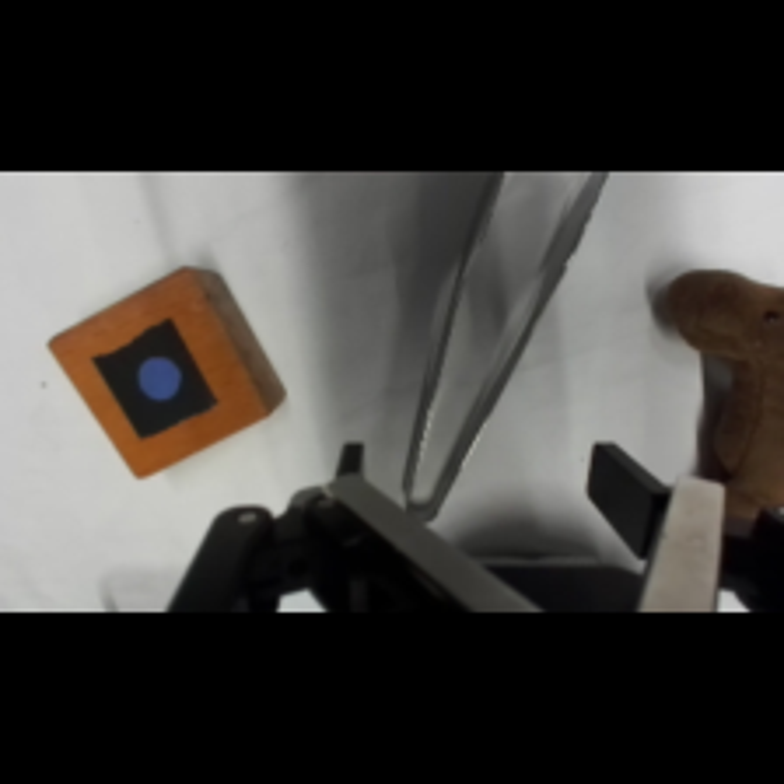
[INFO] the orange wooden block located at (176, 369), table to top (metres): 0.040
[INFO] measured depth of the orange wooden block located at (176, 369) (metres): 0.231
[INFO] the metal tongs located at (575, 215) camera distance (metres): 0.253
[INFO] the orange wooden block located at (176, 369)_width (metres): 0.095
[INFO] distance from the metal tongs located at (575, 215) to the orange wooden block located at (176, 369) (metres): 0.247
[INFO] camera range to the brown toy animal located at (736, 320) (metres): 0.223
